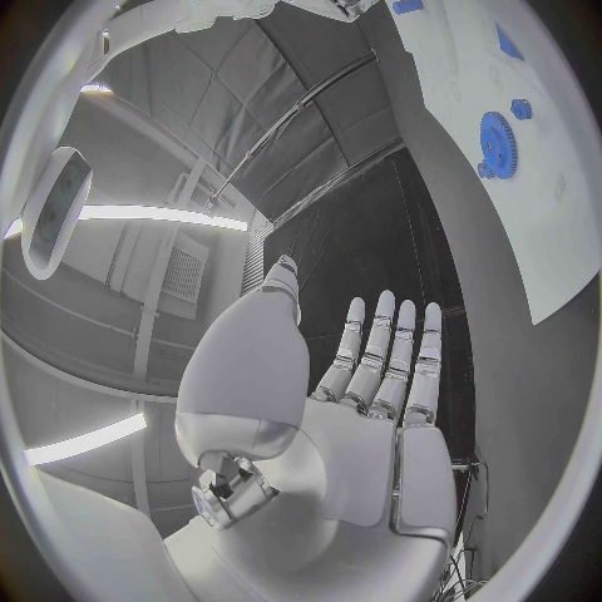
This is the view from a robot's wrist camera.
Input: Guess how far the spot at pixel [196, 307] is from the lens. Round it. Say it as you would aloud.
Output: One hundred eighty centimetres.
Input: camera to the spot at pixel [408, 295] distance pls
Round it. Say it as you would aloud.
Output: Sixty-two centimetres.
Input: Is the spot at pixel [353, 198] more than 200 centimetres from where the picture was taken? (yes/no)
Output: No.
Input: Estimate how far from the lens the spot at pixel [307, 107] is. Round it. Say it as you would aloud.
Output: Seventy-four centimetres.
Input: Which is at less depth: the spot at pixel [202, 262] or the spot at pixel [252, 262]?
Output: The spot at pixel [252, 262].
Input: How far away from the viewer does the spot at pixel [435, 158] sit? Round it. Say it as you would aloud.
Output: Twenty-eight centimetres.
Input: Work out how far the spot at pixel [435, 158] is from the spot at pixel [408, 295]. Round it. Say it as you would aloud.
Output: Forty-three centimetres.
